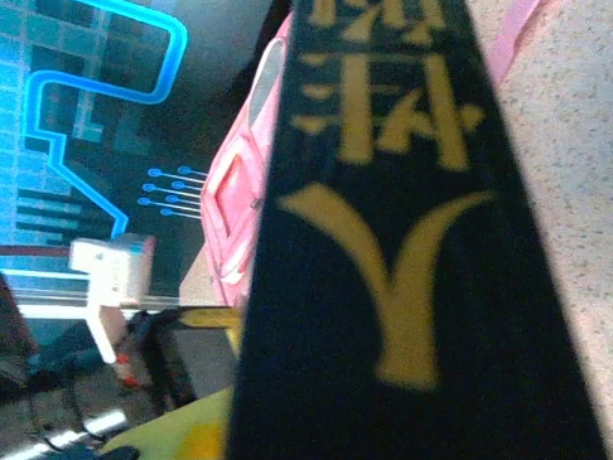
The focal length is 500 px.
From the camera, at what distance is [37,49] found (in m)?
0.543

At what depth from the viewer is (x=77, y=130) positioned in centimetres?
64.8

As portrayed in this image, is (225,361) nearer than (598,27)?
No

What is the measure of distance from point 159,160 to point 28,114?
17.0 centimetres

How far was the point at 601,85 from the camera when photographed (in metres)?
0.248

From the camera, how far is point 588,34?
25.7cm

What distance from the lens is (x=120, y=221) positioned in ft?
2.702

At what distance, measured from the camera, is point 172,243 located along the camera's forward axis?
2.945 ft

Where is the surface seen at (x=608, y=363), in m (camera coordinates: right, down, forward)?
(0.145, 0.064, 0.230)

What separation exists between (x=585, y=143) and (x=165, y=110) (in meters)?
0.518

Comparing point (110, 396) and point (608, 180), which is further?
point (110, 396)

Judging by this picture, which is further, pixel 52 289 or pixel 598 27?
pixel 52 289

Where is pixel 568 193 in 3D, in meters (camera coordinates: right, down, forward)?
(0.142, -0.020, 0.259)

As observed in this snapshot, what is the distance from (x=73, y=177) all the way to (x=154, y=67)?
0.777 ft

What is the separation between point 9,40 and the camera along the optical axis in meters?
0.530

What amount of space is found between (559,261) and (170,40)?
47.3cm

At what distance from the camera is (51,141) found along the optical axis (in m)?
0.659
